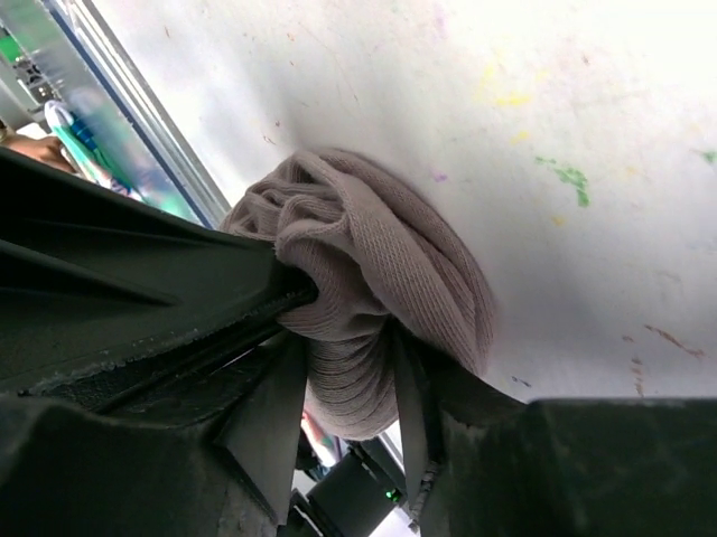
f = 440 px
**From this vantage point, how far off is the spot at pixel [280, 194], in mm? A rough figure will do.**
The spot at pixel [280, 194] has a depth from the camera of 122 mm.

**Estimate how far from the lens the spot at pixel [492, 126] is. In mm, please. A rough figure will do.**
Along the camera's viewing axis, the spot at pixel [492, 126] is 72 mm out.

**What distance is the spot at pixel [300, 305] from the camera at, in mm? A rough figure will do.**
In camera coordinates, the spot at pixel [300, 305] has a depth of 110 mm.

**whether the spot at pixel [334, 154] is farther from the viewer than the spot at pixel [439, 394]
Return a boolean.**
True

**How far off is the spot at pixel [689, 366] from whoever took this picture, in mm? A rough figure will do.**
The camera's distance to the spot at pixel [689, 366] comes out to 71 mm.

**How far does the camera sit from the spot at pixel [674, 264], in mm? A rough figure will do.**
In camera coordinates, the spot at pixel [674, 264] has a depth of 62 mm.

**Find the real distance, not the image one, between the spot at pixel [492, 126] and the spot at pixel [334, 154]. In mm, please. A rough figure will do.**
Straight-line distance, the spot at pixel [492, 126] to the spot at pixel [334, 154]: 48 mm.

